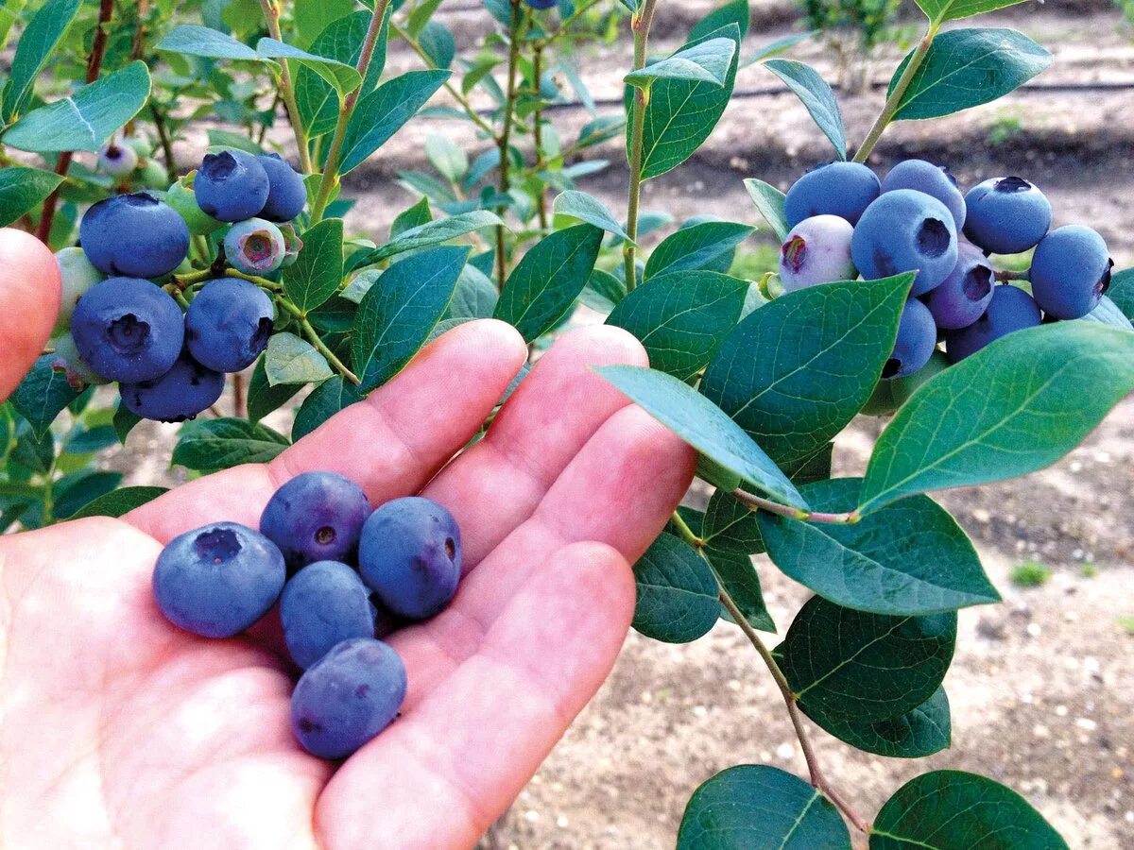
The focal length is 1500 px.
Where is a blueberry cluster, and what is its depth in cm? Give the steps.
Pixel: (937, 253)
Edge pixels: (786, 216), (1106, 289)
Size in pixels = √((1106 − 786)² + (289 − 216)²) = 328 px
True size ≈ 4.7 cm
Distance from the camera = focal length × true size / size in pixels = 1500 × 4.7 / 328 = 21.5 cm
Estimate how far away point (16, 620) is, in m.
0.253
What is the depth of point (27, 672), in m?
0.247
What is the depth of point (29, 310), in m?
0.233
